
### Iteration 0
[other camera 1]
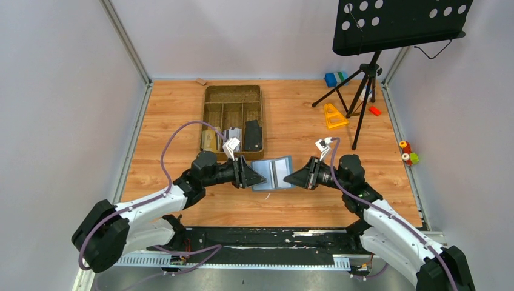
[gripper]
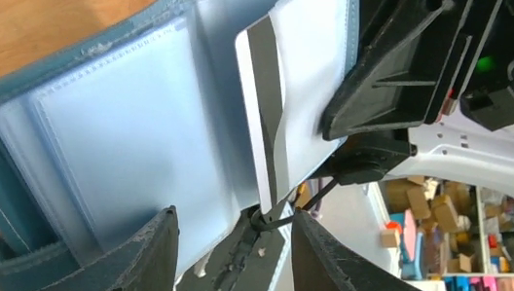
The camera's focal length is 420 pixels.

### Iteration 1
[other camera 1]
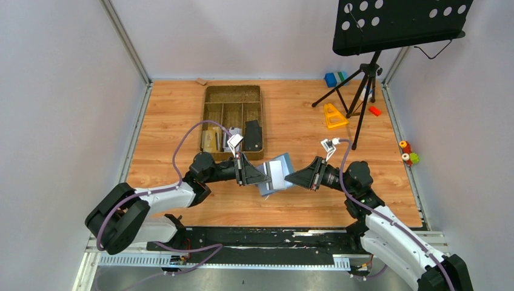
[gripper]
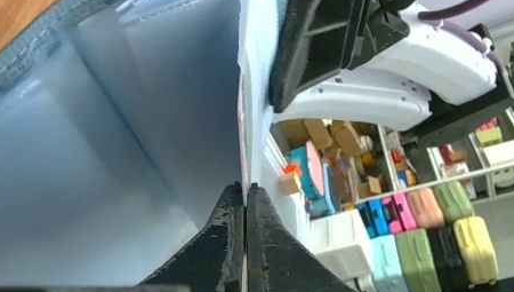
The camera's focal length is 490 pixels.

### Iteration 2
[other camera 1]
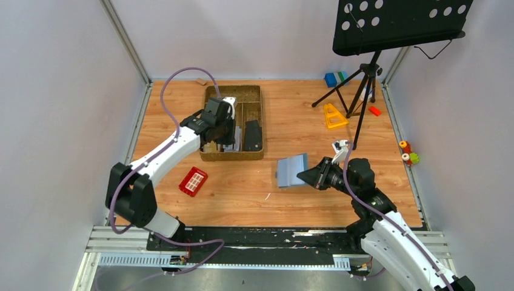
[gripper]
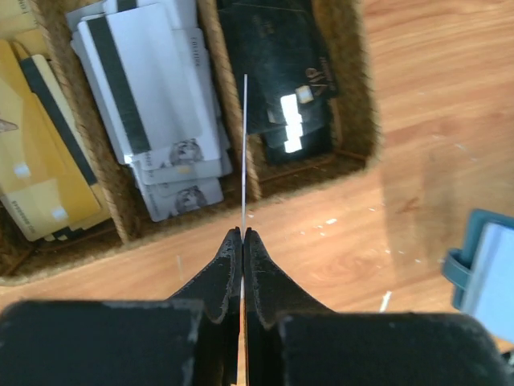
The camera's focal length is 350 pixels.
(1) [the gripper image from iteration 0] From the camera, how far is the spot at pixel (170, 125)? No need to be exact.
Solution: 6 in
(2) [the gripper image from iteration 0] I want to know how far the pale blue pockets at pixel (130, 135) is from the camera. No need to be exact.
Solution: 5 in
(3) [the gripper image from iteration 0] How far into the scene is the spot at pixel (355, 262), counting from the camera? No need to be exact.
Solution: 4 in
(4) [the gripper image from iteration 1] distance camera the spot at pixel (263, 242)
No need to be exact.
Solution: 4 in
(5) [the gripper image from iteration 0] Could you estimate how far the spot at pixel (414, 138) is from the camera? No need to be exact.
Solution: 17 in
